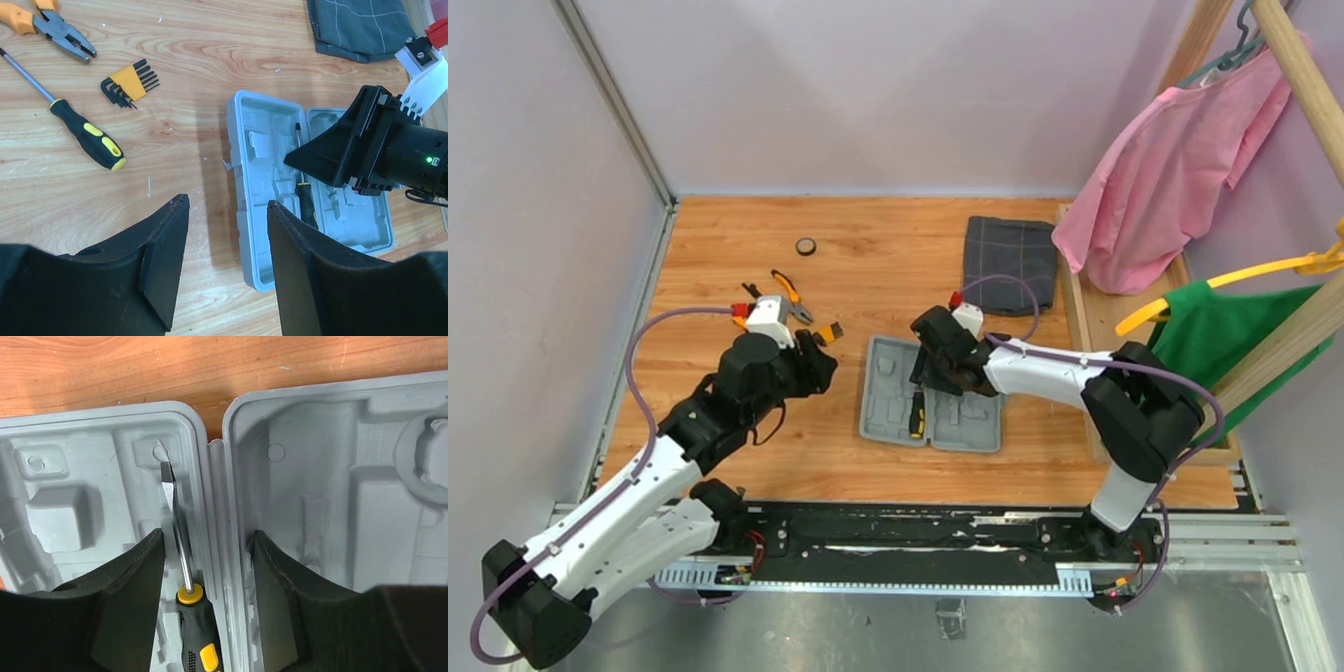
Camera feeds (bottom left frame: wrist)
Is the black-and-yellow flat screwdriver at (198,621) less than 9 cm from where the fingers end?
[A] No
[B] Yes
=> B
